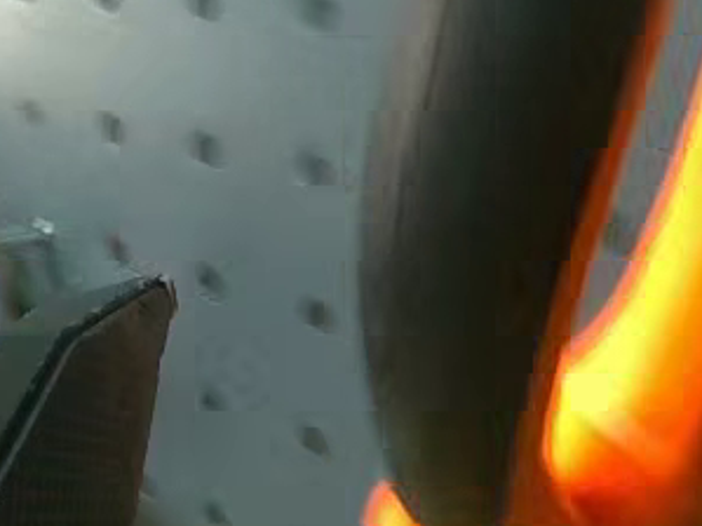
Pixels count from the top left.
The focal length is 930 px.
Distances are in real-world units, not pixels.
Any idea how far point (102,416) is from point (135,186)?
8.3 cm

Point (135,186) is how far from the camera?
16.2 cm

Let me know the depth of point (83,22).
15.8 cm

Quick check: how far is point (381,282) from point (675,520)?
5.2 cm

